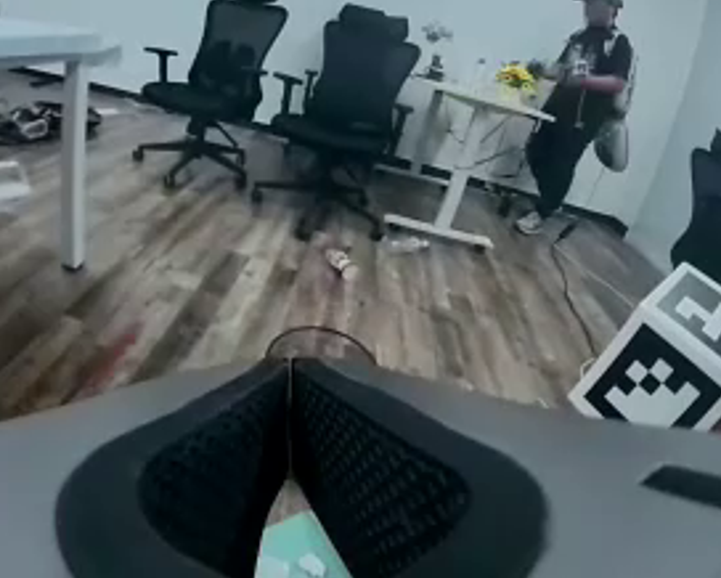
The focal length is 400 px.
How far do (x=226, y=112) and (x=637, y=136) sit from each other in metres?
3.162

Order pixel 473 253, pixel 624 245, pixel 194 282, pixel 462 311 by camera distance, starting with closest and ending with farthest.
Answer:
pixel 194 282 < pixel 462 311 < pixel 473 253 < pixel 624 245

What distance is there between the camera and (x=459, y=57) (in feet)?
8.561

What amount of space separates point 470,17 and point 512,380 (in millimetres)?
2491

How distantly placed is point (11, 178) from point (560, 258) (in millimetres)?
2968

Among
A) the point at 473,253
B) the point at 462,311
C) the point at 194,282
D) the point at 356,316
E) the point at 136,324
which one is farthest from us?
the point at 473,253

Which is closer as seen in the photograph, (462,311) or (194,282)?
(194,282)

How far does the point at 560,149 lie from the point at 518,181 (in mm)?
829

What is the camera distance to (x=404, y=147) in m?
3.027

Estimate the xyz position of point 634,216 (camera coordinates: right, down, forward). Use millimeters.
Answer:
(2322, -477, 3125)

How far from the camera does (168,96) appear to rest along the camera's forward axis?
1.606 meters

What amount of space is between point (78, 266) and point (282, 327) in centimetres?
70.0

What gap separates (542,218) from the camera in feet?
8.976

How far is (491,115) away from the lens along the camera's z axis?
9.563 ft

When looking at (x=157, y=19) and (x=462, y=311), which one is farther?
(x=157, y=19)

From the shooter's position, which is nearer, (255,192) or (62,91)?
(255,192)

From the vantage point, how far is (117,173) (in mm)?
1724

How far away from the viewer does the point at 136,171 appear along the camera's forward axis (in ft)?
5.946

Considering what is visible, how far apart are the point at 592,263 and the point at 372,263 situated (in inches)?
63.04

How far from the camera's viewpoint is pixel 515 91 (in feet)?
5.358

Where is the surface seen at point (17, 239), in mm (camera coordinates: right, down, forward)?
(-1195, -96, 1109)

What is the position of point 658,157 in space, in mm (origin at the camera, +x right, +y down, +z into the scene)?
(2534, -914, 2933)

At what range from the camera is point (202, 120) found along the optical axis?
6.009ft
